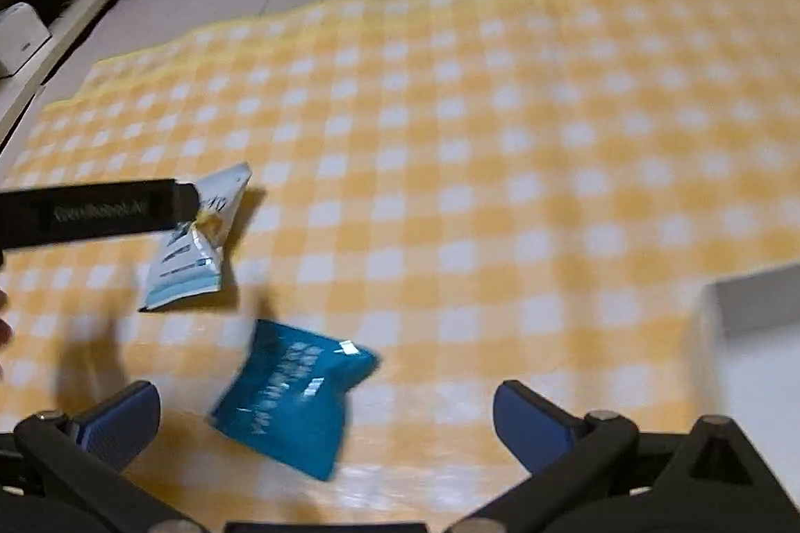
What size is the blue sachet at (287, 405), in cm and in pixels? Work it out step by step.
True size: about 6.4 cm
Endpoints: (266, 457), (317, 334)
Size in the image = sqrt((317 - 266)^2 + (457 - 334)^2) = 133 px
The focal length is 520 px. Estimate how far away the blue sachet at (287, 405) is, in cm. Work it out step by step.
Depth = focal length * true size / size in the image = 520 * 6.4 / 133 = 25.0 cm
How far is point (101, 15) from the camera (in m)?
0.690
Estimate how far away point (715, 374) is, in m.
0.136
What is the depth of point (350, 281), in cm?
27.7
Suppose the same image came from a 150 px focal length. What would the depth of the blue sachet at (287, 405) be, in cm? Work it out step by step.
Depth = focal length * true size / size in the image = 150 * 6.4 / 133 = 7.2 cm
